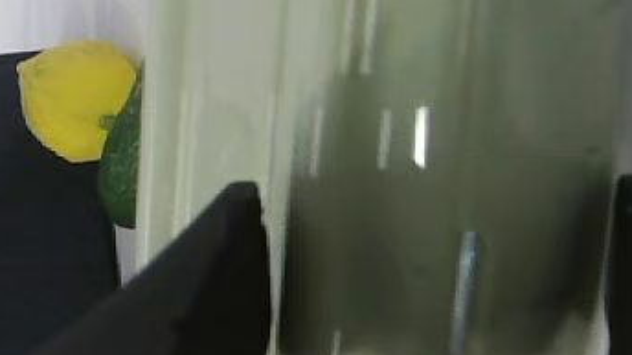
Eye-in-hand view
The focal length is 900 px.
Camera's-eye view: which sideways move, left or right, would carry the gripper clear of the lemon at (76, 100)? right
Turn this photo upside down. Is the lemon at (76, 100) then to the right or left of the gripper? right
